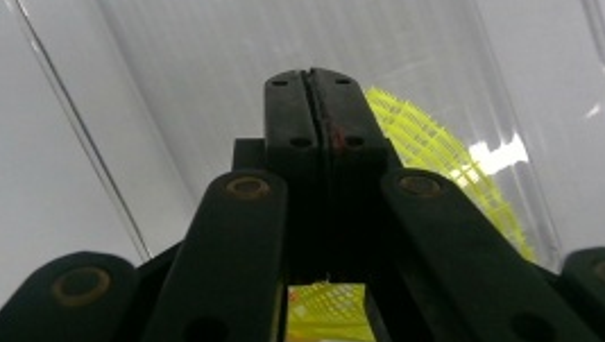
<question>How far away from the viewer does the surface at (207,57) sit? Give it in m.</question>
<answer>The camera is 0.208 m from the surface at (207,57).</answer>
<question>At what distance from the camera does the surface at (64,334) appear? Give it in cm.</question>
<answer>5.5 cm or so.</answer>
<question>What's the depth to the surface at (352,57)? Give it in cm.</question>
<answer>I'd say 21.4 cm.</answer>
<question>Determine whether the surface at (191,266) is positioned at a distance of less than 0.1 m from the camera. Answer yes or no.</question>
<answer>yes</answer>
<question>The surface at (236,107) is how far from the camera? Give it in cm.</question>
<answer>About 21.4 cm from the camera.</answer>
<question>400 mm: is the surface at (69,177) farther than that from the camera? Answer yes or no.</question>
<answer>no</answer>
